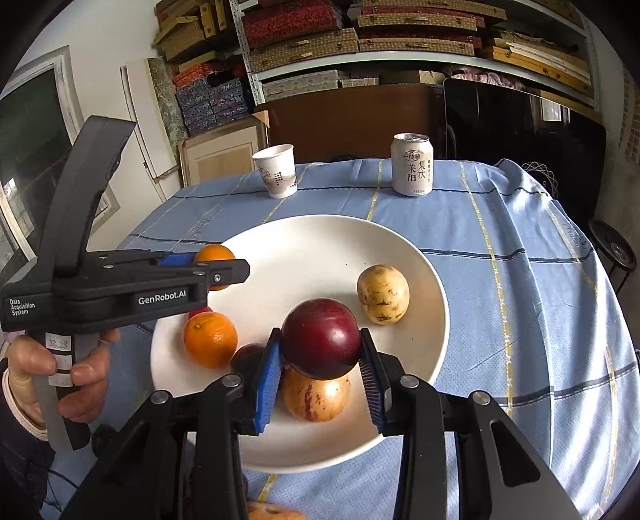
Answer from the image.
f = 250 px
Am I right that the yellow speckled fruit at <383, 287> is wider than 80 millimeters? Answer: no
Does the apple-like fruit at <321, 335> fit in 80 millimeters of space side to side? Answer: yes
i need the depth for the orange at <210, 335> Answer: 167 millimeters
